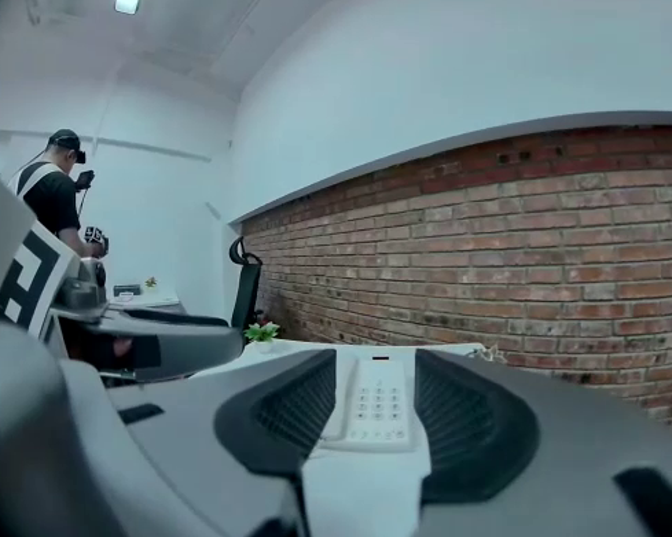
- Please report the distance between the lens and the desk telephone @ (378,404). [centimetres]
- 33 cm
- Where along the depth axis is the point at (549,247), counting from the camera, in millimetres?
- 432 mm
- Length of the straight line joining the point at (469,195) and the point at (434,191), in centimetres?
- 14 cm
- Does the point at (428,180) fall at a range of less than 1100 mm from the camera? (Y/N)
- Y
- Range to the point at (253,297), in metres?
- 1.13 m
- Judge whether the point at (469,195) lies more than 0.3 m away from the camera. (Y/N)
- Y
